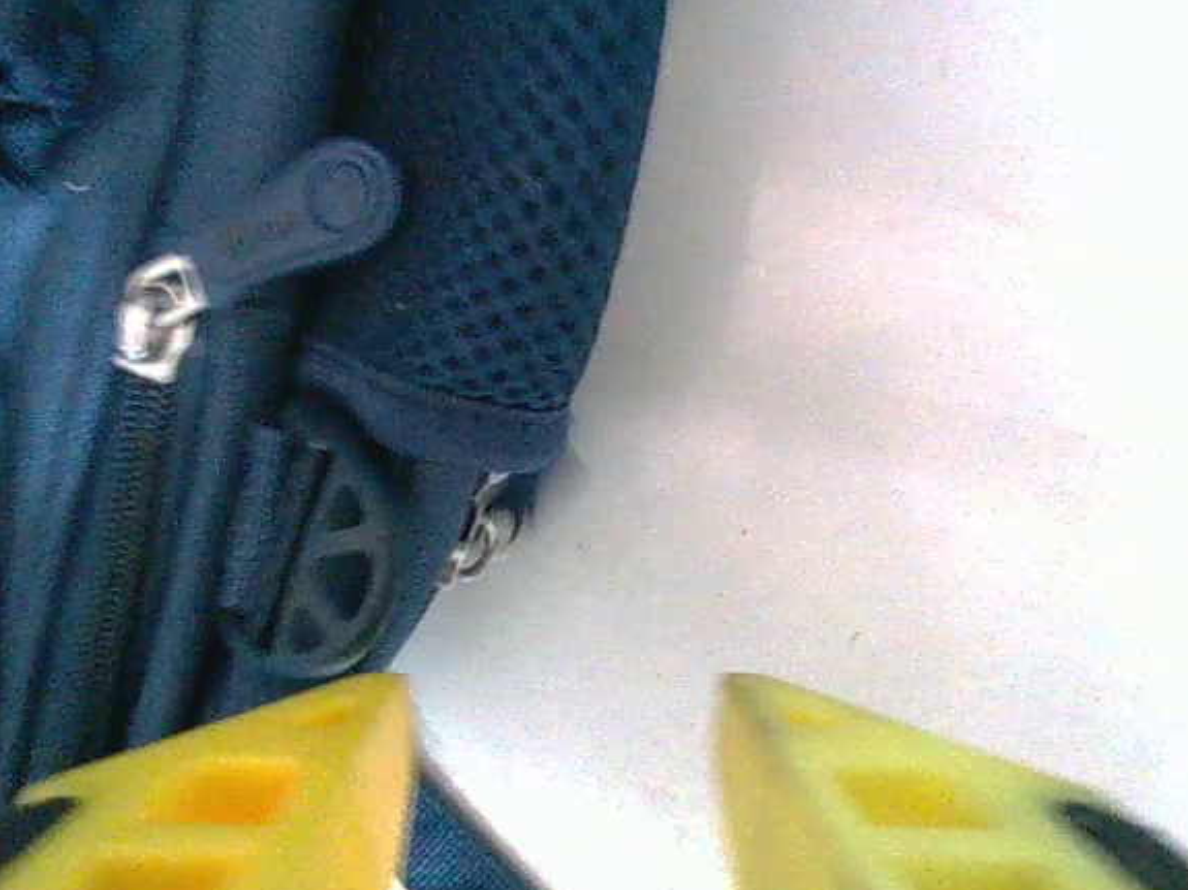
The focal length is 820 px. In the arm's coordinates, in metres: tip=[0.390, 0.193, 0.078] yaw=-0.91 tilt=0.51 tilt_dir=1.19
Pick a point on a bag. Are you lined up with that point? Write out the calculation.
Bag: at (261, 203)
Spot straight below the gripper: (654, 592)
Gap right in the image ≈ -0.034 m
Gap up in the image ≈ 0.059 m
Image right, in the arm's axes = (cos(yaw), sin(yaw)) = (cos(-0.91), sin(-0.91)) = (0.614, -0.790)
Image up, in the arm's axes = (-sin(yaw), cos(yaw)) = (0.790, 0.614)
Move = gap right × image right + gap up × image up = -0.034 × (0.614, -0.790) + 0.059 × (0.790, 0.614) = (0.026, 0.063) m
Target = tip + move = (0.390, 0.193) + (0.026, 0.063) = (0.416, 0.256) m
Length of the move = √(0.026² + 0.063²) = 0.068 m
Lined up (within 0.02 m)? 0.068 ≥ 0.02, so no
